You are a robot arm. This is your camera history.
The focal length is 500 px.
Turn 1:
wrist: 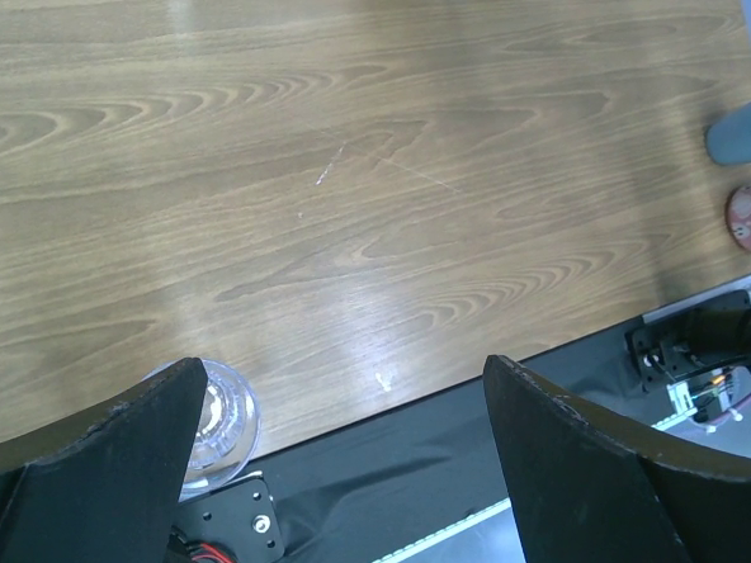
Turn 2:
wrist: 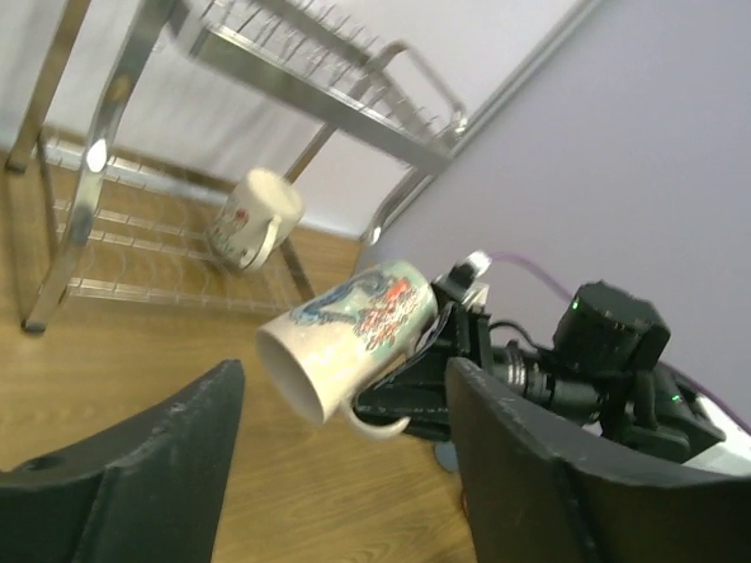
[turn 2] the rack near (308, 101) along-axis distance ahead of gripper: 35cm
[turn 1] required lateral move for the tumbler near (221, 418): left
